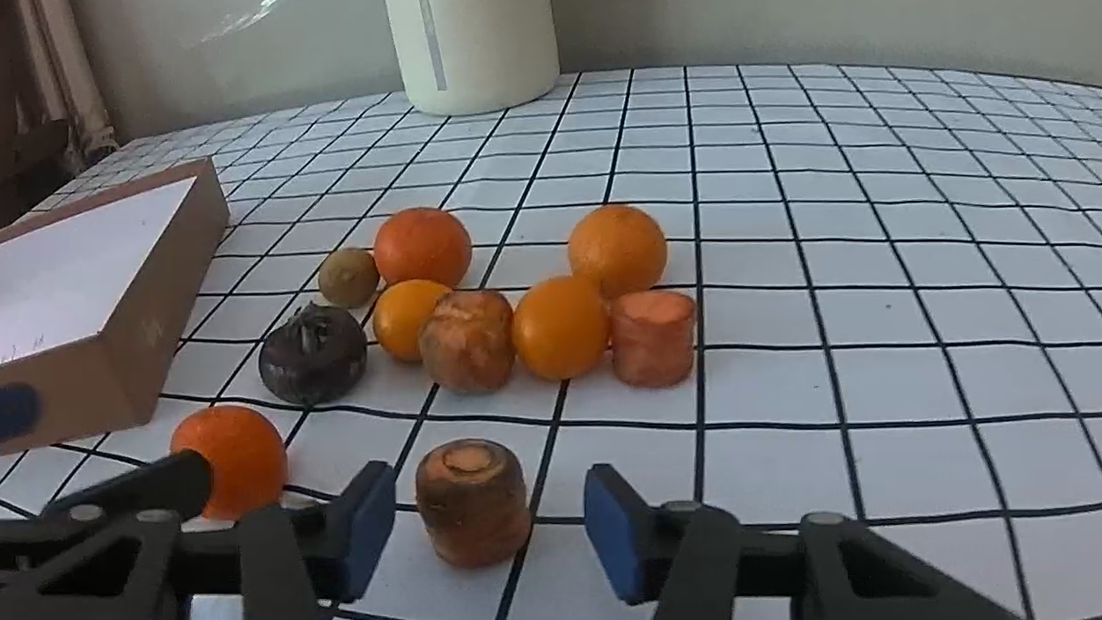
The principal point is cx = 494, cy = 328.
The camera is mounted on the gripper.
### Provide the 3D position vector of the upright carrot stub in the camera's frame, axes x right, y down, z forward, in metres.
-0.004, 0.046, 0.162

